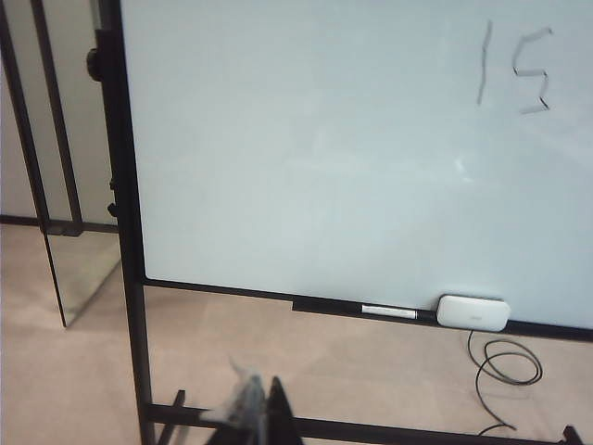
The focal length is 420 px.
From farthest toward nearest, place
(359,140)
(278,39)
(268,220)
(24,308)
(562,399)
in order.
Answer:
(24,308) > (562,399) > (268,220) > (359,140) > (278,39)

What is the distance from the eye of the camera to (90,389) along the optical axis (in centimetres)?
142.2

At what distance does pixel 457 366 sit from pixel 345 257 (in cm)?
113.5

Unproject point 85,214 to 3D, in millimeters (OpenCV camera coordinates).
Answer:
(-1132, -46, 2189)

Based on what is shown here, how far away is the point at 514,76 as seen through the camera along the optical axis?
63.3cm

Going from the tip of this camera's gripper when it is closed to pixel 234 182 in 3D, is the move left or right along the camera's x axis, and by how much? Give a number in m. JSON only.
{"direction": "left", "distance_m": 0.112}

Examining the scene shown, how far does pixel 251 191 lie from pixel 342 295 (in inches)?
10.77

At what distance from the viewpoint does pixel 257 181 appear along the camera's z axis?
0.729 metres

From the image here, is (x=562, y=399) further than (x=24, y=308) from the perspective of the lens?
No

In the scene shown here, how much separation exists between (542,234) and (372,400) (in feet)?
3.173

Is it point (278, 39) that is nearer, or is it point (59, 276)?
point (278, 39)

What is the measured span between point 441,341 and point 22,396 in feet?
5.110

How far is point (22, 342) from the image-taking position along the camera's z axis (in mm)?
1585

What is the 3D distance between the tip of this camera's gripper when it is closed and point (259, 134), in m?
0.628

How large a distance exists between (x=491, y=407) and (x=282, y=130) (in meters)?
1.335

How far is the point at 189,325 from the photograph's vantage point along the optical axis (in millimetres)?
1740

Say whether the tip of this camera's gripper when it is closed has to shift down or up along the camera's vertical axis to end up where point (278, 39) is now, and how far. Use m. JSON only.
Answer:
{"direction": "up", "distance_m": 0.311}

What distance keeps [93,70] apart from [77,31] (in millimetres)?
1274

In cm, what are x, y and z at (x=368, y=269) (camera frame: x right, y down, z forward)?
(12.1, 8.7, 79.7)

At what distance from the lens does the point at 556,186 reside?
0.705 meters

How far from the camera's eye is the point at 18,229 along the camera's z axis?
2.323 metres

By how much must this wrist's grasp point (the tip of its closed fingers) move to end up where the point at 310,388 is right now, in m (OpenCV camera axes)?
(0.032, 0.550, 1.406)

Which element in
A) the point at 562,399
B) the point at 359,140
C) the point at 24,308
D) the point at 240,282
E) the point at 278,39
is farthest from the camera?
the point at 24,308

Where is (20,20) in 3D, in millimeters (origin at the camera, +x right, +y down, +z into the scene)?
(-883, -631, 1303)

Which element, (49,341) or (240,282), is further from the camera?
(49,341)

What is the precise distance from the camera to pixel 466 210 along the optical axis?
0.733 m

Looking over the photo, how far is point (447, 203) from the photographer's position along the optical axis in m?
0.729
